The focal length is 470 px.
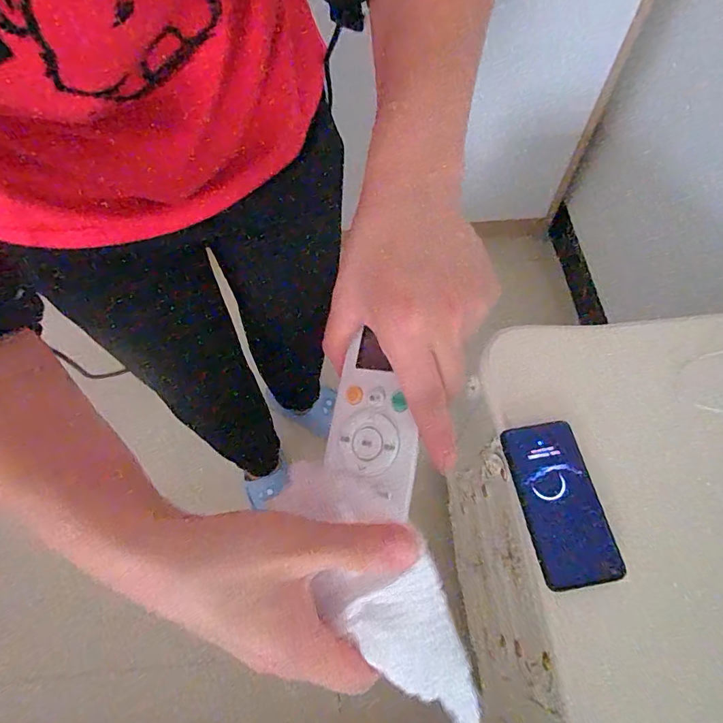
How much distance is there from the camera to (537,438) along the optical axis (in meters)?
0.45

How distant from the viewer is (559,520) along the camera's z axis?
0.42m

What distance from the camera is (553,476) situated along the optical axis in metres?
0.44

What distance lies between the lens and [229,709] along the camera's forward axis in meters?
0.65

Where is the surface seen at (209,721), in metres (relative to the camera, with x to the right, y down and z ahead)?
(-0.206, 0.487, 0.633)

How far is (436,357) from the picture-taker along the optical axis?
8.39 inches

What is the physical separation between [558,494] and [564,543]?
4.2 cm

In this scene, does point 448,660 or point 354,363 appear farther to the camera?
point 354,363

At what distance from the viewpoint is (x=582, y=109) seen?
29.35 inches

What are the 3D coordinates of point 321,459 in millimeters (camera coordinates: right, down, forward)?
(-21, 51, 243)

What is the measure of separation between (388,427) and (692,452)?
419 mm

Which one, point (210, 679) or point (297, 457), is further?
point (210, 679)

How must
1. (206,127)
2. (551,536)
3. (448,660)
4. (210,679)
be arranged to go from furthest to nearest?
(210,679), (551,536), (206,127), (448,660)

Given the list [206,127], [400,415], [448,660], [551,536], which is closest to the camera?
[448,660]

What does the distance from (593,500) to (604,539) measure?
0.03 m

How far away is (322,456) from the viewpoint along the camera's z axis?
0.24 metres

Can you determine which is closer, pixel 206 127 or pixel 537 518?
pixel 206 127

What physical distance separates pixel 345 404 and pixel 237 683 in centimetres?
64.1

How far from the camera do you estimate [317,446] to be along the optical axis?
0.25 meters

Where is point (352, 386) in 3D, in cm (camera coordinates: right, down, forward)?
(-0.4, 1.3, 24.5)

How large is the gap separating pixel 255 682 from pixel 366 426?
2.084ft

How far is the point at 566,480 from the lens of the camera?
433 millimetres

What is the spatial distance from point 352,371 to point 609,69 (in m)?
0.73
